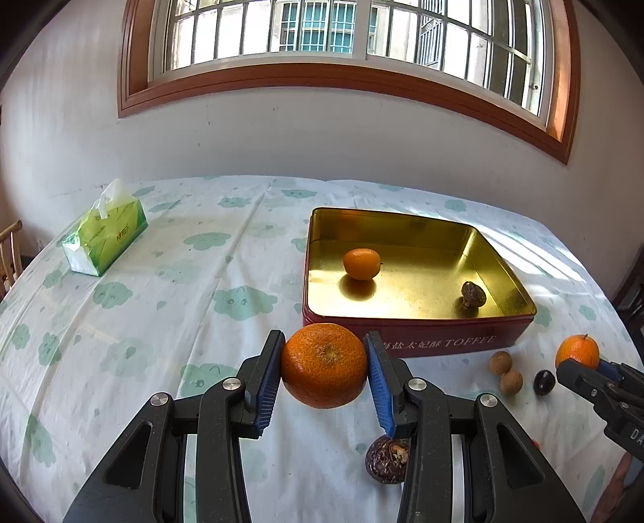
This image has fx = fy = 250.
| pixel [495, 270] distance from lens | 26 cm |
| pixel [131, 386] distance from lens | 15 cm |
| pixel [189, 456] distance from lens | 12 cm |
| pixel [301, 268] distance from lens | 28 cm |
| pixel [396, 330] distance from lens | 17 cm |
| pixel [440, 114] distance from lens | 50 cm |
